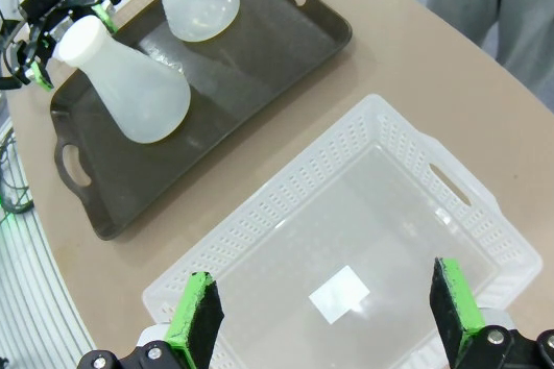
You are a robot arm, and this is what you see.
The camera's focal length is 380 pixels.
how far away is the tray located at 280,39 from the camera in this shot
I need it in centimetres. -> 45.6 centimetres
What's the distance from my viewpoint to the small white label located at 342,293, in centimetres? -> 36.3 centimetres
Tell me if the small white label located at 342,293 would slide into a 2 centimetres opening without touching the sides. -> No
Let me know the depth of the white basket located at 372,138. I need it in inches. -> 15.3 inches
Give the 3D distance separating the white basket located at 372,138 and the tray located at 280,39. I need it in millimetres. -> 187 millimetres
